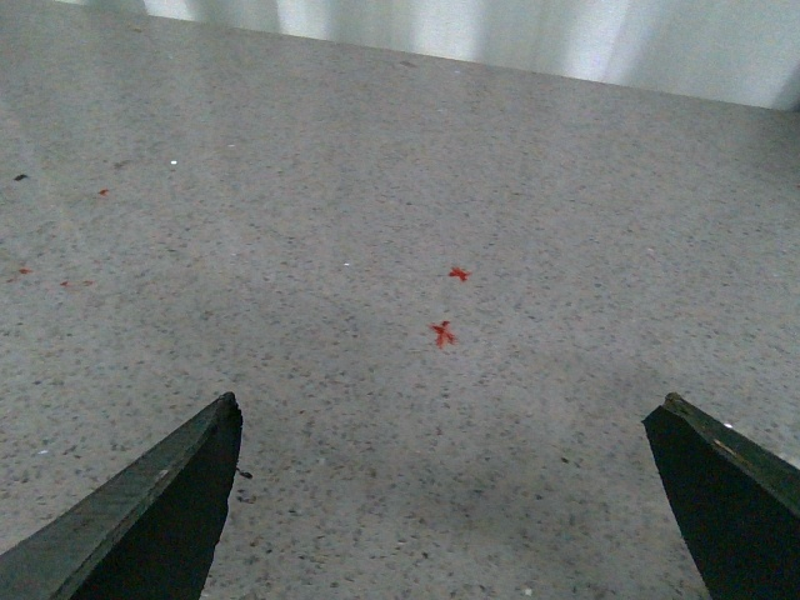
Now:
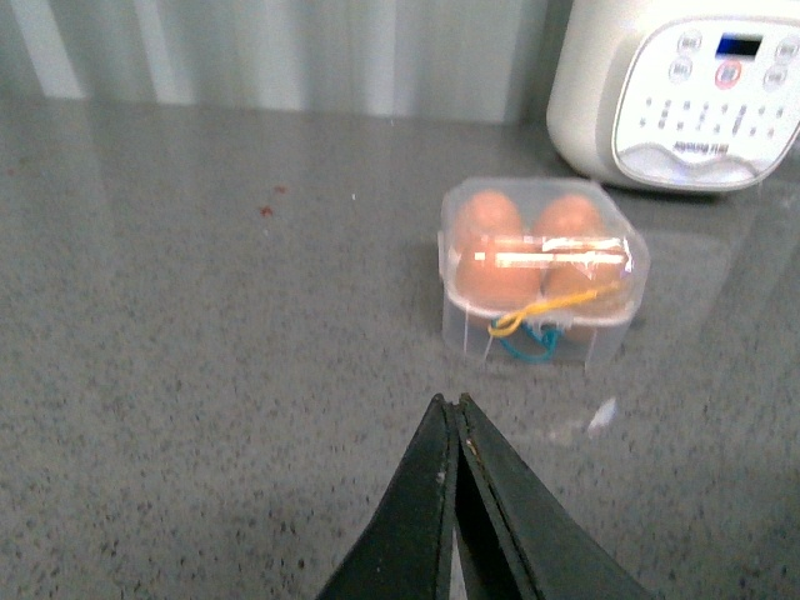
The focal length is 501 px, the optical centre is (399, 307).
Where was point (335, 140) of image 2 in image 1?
[522, 141]
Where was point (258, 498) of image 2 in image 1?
out of view
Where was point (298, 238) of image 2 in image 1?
[495, 422]
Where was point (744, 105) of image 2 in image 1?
out of view
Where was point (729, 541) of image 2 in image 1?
out of view
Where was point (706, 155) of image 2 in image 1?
out of view
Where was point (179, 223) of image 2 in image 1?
[319, 355]
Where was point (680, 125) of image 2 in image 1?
out of view
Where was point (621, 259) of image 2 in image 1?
out of view
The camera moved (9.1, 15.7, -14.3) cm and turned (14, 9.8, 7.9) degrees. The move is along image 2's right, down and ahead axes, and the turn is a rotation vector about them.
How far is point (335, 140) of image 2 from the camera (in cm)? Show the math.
Same point in image 1: (522, 141)
Lens distortion: small
With the camera's turn undone = (522, 141) rotated by (-14, -9.8, -7.9) degrees = (416, 263)
Shift in y = 263 - 140 = 123 px
Pixels from centre = 263 - 307 = -44 px
Depth = (focal length * move down - pixels from centre * move ahead) / shift = (501 * 15.7 - (-44) * (-14.3)) / 123 = (7865.7 - 629.2) / 123 = 7236.5 / 123 = 58.8 cm
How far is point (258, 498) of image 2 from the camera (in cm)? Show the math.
Same point in image 1: out of view, so can't triangulate
Depth ~ 18.7 cm
